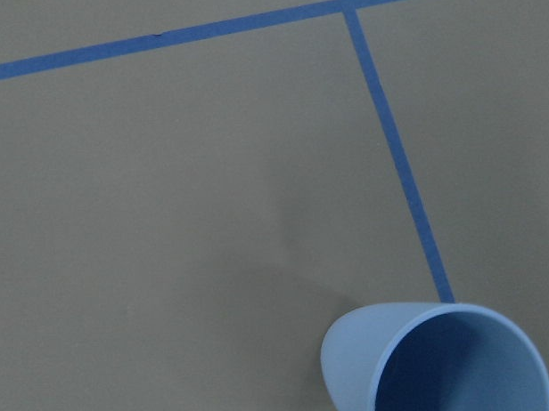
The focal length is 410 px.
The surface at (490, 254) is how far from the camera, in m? 0.287 m
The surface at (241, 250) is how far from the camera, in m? 0.257 m
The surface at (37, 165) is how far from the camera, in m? 0.243 m
